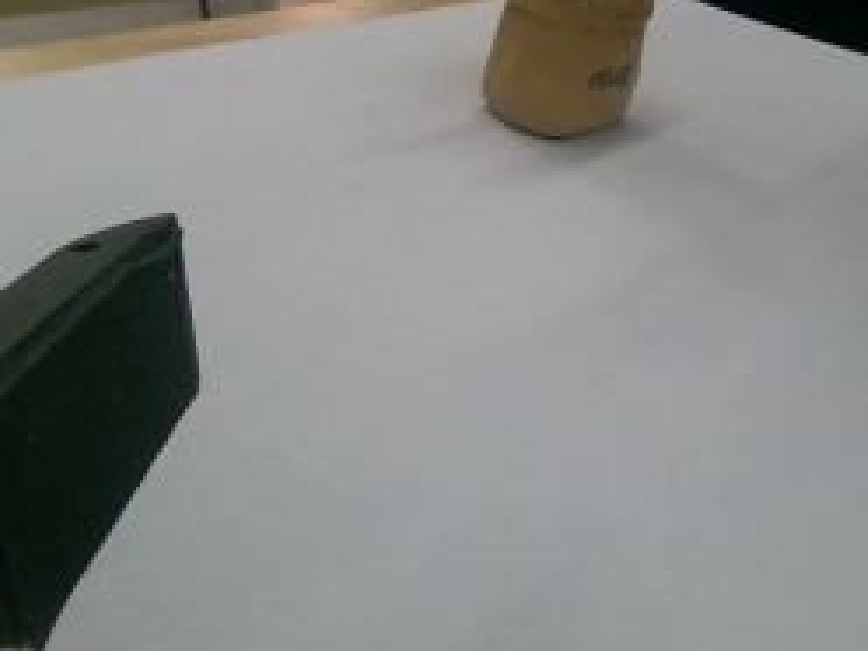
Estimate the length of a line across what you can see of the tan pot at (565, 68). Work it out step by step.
Physical size ≈ 7.7 cm
Edge pixels: (496, 32), (640, 63)
Apparent size = √((640 − 496)² + (63 − 32)²) = 147 px
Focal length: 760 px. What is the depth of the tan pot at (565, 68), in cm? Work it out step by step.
Depth = focal length × physical size / apparent size = 760 × 7.7 / 147 = 39.8 cm
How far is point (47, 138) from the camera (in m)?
0.33
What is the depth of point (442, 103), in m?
0.42
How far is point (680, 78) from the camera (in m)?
0.50
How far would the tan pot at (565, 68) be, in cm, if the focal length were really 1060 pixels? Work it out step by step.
Depth = focal length × physical size / apparent size = 1060 × 7.7 / 147 = 55.5 cm
